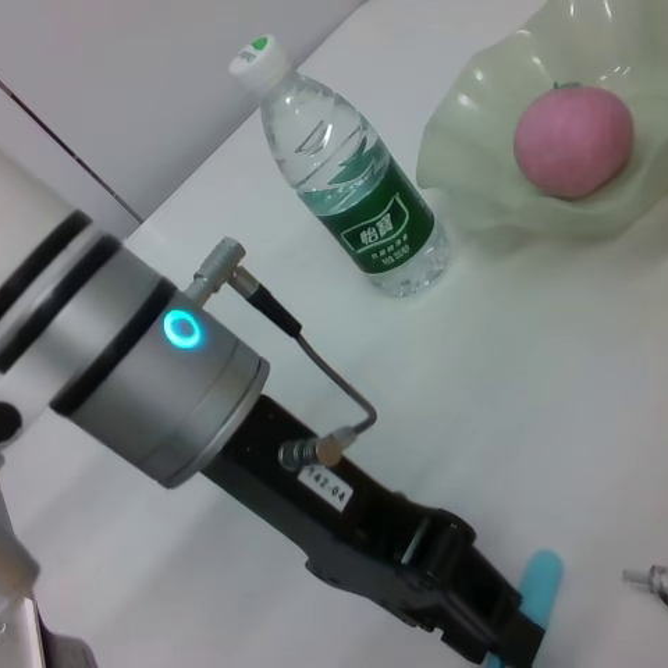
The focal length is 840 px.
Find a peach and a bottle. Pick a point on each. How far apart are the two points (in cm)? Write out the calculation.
Peach: pixel (572, 139), depth ≈ 47.0 cm
Bottle: pixel (350, 188), depth ≈ 48.5 cm
Offset in the image plane ≈ 12.6 cm
Depth offset = 48.5 - 47.0 = 1.5 cm
Total distance = √(offset in the image plane² + depth offset²) = √(12.6² + 1.5²) = 12.7 cm
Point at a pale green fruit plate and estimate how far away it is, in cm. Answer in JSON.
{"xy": [489, 167], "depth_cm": 54.6}
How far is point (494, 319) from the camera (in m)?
0.49
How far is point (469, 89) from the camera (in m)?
0.57
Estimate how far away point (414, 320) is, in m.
0.53
